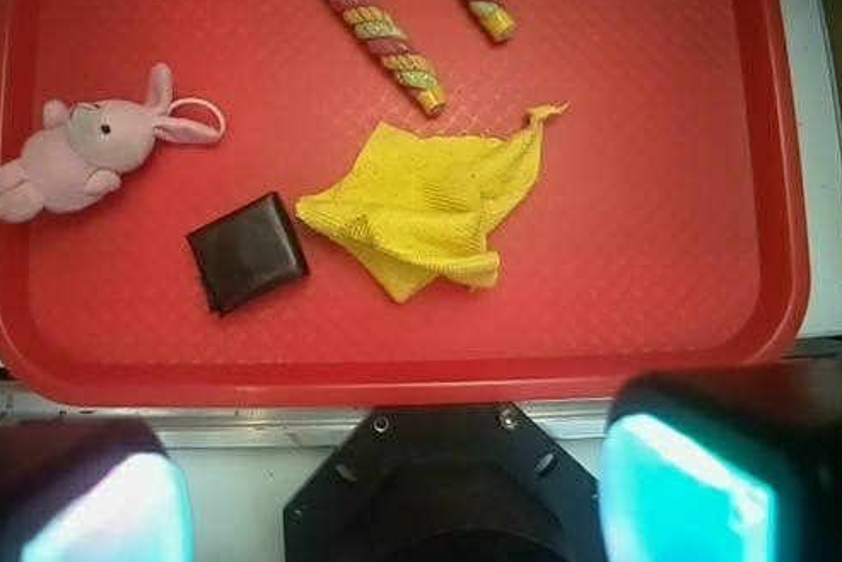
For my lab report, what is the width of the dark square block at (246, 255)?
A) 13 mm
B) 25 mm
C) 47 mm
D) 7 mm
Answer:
C)
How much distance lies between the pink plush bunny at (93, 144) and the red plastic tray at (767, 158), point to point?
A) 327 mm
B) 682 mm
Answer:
A)
